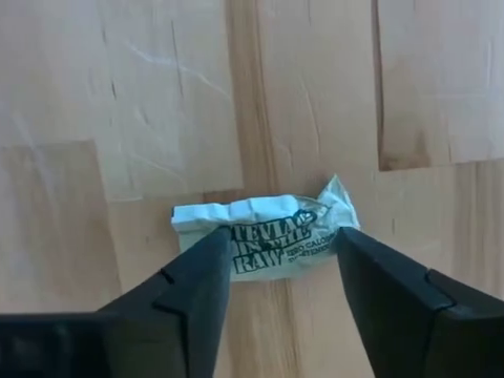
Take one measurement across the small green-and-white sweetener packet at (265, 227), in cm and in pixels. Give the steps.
True size ≈ 2.6 cm
Edge pixels: (260, 198), (275, 278)
Apparent size = √((275 - 260)² + (278 - 198)²) = 81 px
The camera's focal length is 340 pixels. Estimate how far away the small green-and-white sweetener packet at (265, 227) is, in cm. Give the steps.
Distance = focal length × true size / apparent size = 340 × 2.6 / 81 = 10.9 cm
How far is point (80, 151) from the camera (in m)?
0.099
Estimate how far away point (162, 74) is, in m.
0.097
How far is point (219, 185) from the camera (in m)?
0.103
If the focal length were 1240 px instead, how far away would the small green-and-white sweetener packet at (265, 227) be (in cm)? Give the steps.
Distance = focal length × true size / apparent size = 1240 × 2.6 / 81 = 39.8 cm
